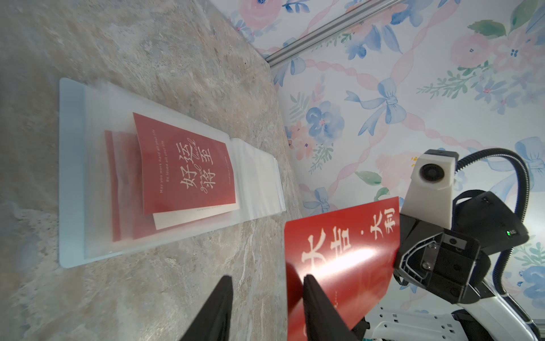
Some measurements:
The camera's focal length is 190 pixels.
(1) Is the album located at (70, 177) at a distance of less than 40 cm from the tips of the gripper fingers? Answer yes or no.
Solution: yes
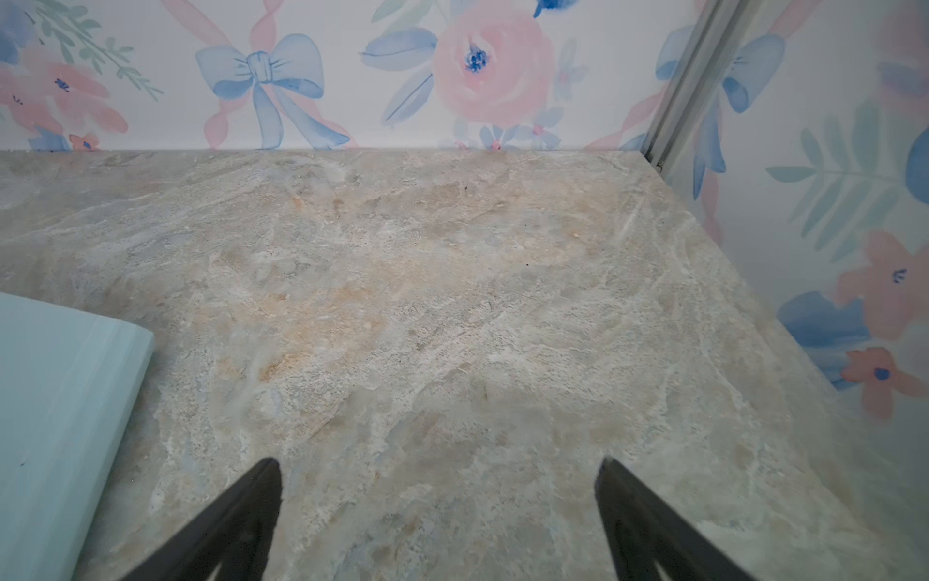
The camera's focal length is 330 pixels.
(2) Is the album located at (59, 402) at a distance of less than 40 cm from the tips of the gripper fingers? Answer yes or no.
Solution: yes
